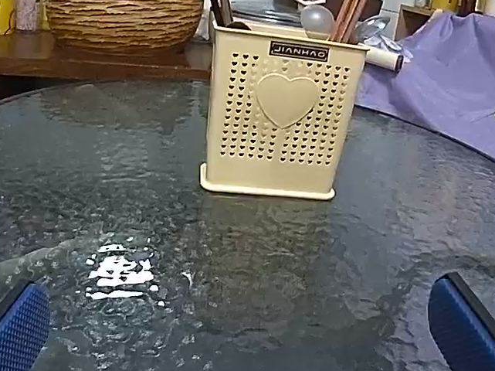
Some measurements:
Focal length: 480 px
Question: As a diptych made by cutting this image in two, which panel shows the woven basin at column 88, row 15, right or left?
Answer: Left.

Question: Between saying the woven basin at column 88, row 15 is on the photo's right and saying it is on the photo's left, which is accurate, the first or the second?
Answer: The second.

